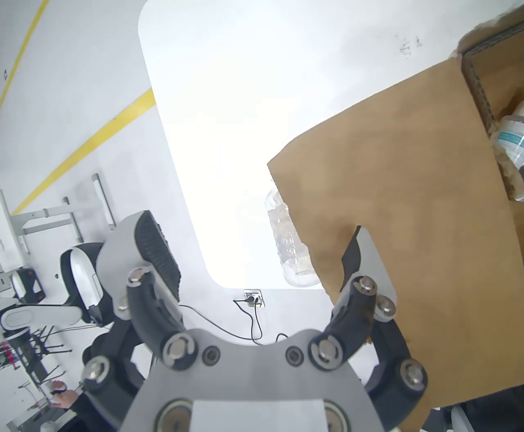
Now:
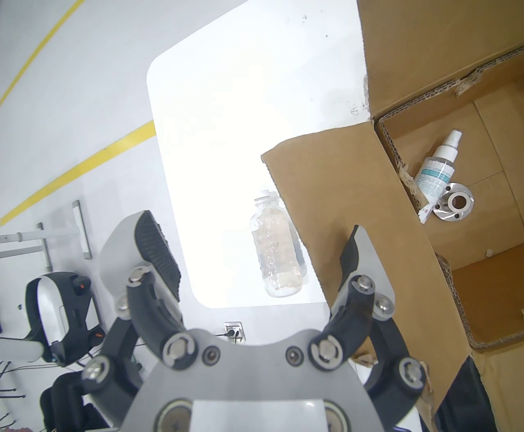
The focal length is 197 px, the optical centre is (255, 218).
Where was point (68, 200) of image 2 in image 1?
[87, 174]
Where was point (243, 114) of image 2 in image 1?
[255, 62]
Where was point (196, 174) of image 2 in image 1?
[202, 143]
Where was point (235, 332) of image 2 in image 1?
[254, 298]
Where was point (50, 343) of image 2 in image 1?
[88, 307]
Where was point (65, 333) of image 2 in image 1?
[100, 298]
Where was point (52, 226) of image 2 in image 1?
[77, 199]
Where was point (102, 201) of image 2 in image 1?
[119, 174]
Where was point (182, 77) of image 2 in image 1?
[177, 21]
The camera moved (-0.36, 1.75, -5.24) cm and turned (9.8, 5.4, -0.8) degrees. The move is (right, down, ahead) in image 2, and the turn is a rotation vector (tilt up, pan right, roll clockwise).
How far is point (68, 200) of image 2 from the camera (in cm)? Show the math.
In image 1: (87, 174)
Lens distortion: too large to triangulate
Depth by eye ≈ 148.0 cm
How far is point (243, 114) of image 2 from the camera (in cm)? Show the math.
In image 1: (255, 62)
Lens distortion: too large to triangulate
Depth by eye ≈ 35.1 cm
